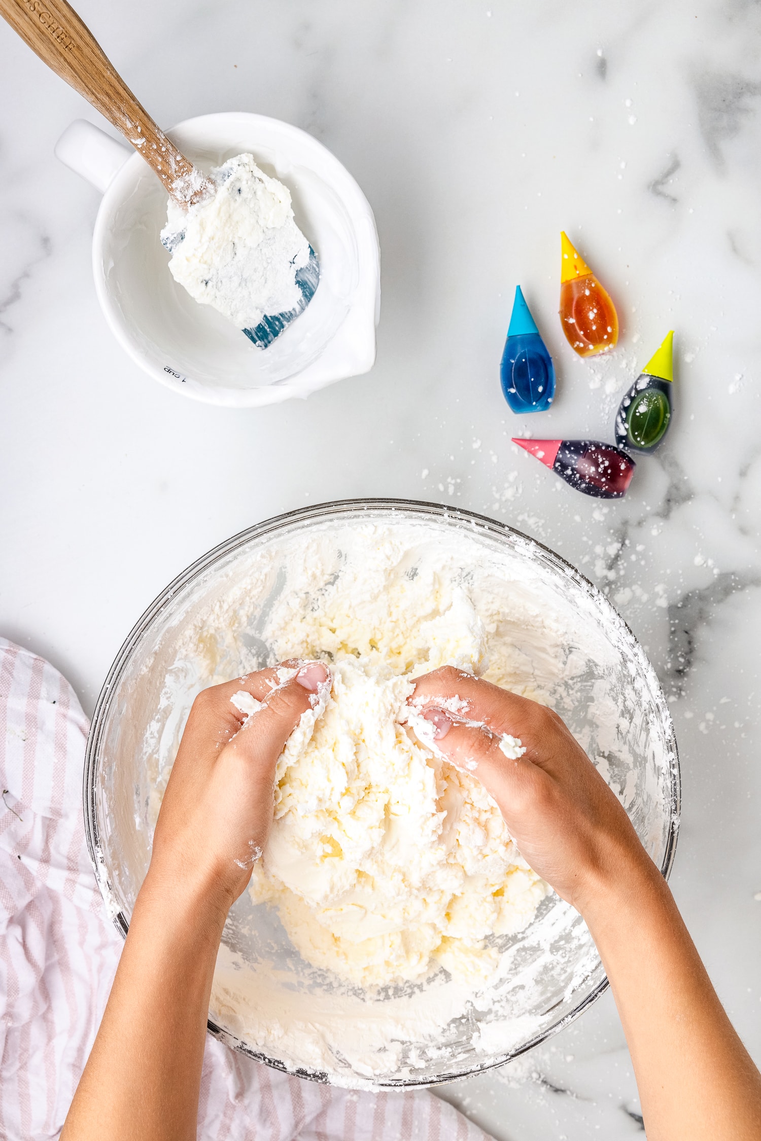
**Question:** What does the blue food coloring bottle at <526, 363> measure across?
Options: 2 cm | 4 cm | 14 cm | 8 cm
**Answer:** 2 cm

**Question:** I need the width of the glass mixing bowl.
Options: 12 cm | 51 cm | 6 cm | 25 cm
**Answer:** 25 cm

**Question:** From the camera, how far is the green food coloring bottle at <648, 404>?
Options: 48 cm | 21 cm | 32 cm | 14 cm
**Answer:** 48 cm

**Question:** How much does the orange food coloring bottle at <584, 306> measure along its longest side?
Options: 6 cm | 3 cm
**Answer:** 6 cm

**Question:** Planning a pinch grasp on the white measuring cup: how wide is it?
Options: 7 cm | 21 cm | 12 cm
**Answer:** 12 cm

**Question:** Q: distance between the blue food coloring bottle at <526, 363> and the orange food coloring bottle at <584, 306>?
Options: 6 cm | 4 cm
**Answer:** 4 cm

